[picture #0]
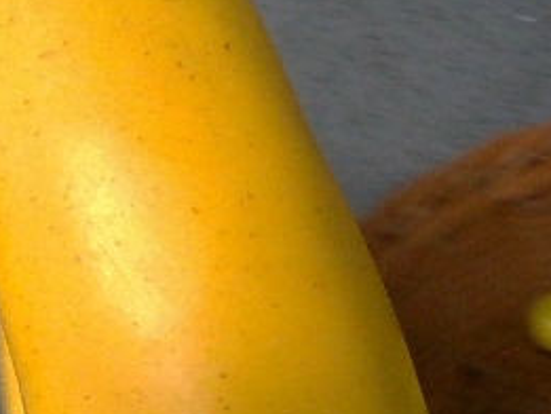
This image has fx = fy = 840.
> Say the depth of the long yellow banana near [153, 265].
7.1 cm
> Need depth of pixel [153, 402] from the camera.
6.8 cm
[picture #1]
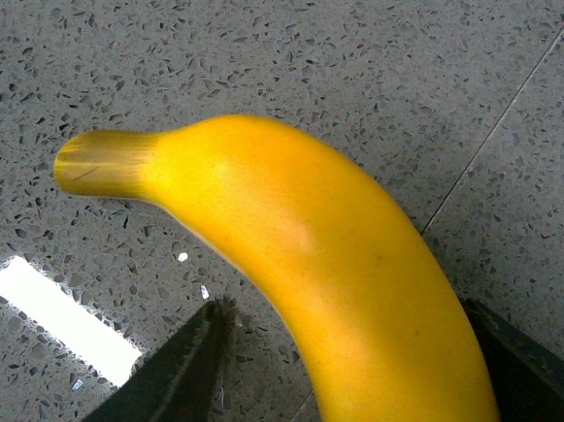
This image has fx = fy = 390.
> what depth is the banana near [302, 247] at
7.6 cm
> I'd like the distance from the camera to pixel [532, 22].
13.3 cm
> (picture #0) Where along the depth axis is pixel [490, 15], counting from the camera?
32.2 cm
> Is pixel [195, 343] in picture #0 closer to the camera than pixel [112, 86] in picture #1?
Yes
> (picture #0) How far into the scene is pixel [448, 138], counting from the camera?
29.0 cm
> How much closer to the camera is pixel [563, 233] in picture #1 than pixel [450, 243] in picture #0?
9.1 cm
